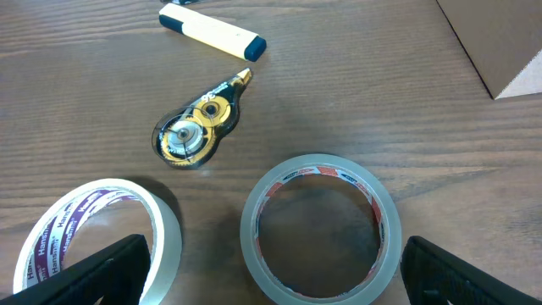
Does the white printed roll located at (165, 233) lie closer than 5 in to the tips of the claw? Answer yes or no.
Answer: Yes.
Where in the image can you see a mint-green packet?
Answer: No mint-green packet in view, so I can't say.
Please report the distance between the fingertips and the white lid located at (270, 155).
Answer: I can't tell, because I don't see any white lid.
